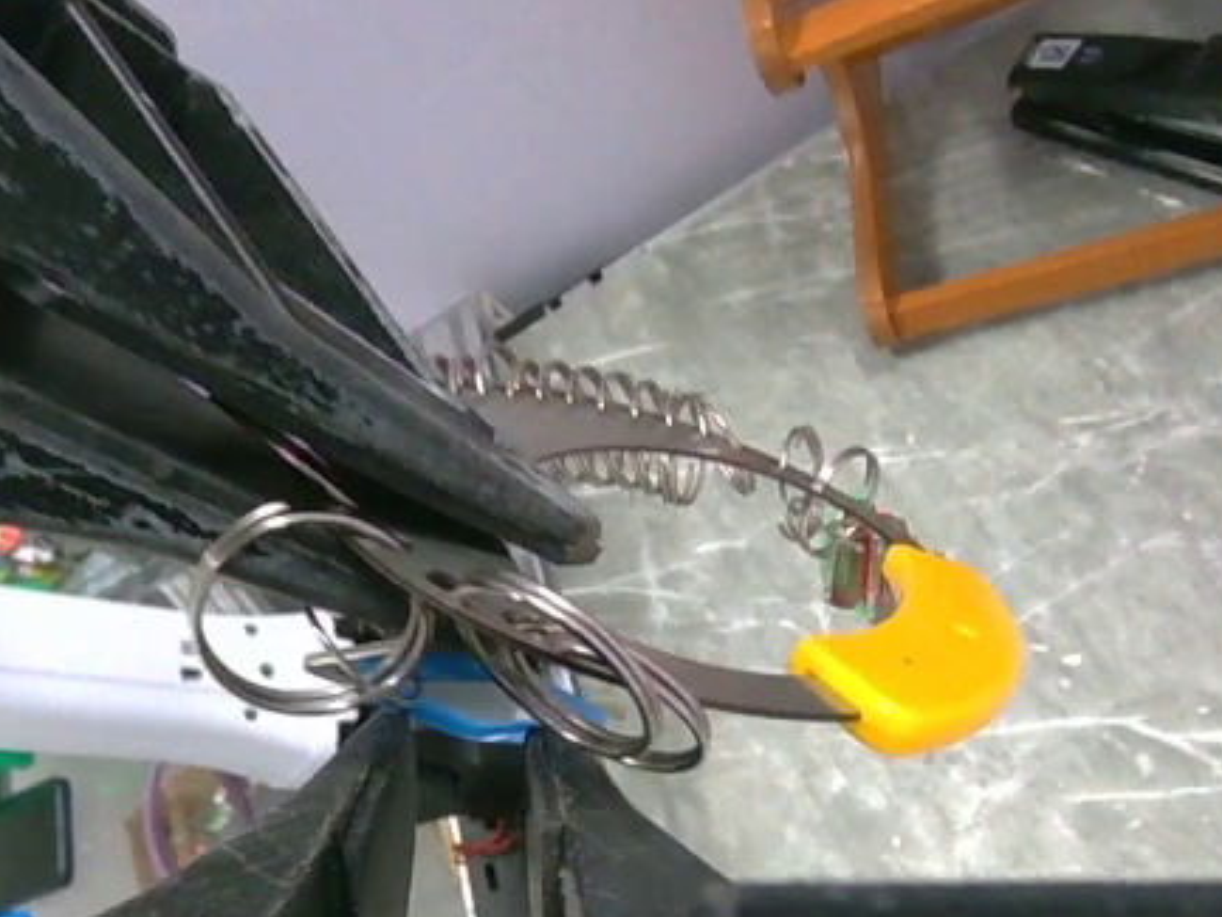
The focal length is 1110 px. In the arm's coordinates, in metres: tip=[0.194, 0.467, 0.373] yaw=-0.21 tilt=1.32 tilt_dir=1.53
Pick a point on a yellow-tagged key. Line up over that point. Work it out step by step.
Yellow-tagged key: pixel (929, 675)
Where the gripper would land: (491, 724)
Offset right in the image ≈ 0.057 m
Offset up in the image ≈ -0.003 m
Image right, in the arm's axes = (cos(yaw), sin(yaw)) = (cos(-0.21), sin(-0.21)) = (0.978, -0.208)
Image up, in the arm's axes = (-sin(yaw), cos(yaw)) = (0.208, 0.978)
Move = offset right × image right + offset up × image up = 0.057 × (0.978, -0.208) + (-0.003) × (0.208, 0.978) = (0.055, -0.015) m
New position = tip + move = (0.194, 0.467) + (0.055, -0.015) = (0.249, 0.452) m
Length of the move = √(0.055² + (-0.015)²) = 0.057 m
Already lined up (within 0.02 m)? 0.057 ≥ 0.02, so no
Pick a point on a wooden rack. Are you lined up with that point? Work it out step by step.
Wooden rack: pixel (842, 35)
Where the gripper would land: (491, 724)
Offset right in the image ≈ 0.020 m
Offset up in the image ≈ 0.301 m
Image right, in the arm's axes = (cos(yaw), sin(yaw)) = (cos(-0.21), sin(-0.21)) = (0.978, -0.208)
Image up, in the arm's axes = (-sin(yaw), cos(yaw)) = (0.208, 0.978)
Move = offset right × image right + offset up × image up = 0.020 × (0.978, -0.208) + 0.301 × (0.208, 0.978) = (0.082, 0.290) m
New position = tip + move = (0.194, 0.467) + (0.082, 0.290) = (0.276, 0.757) m
Length of the move = √(0.082² + 0.290²) = 0.301 m
Lined up (within 0.02 m)? 0.301 ≥ 0.02, so no
